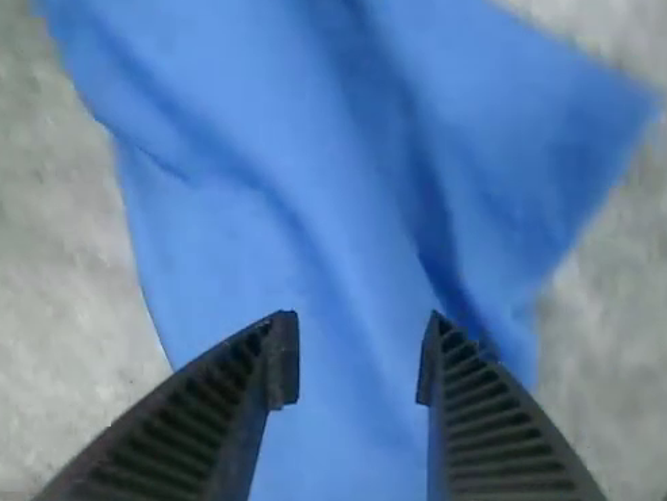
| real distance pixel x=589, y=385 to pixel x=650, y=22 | 0.15 meters |
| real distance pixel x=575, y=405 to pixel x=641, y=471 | 0.05 meters |
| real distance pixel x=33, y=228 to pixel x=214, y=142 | 0.08 meters |
